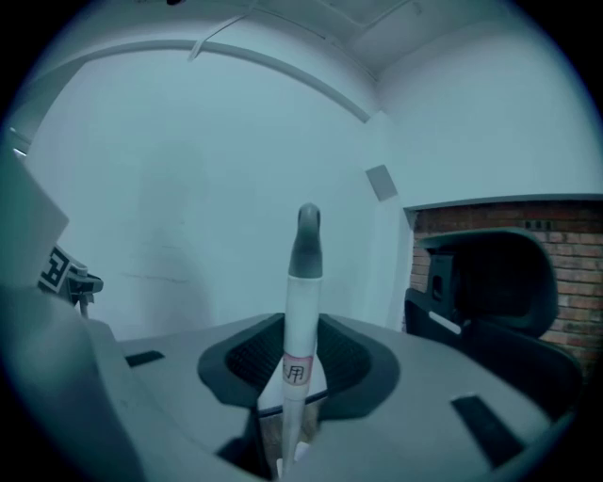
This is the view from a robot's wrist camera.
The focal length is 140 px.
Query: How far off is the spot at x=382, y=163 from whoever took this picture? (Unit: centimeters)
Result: About 77.9 cm.
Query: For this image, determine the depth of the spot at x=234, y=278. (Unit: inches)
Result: The depth is 19.5 in.
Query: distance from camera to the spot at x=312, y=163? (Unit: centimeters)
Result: Close to 65.3 cm.
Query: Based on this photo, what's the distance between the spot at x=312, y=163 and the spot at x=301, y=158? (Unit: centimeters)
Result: Close to 6.4 cm.
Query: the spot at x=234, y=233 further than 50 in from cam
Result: No.
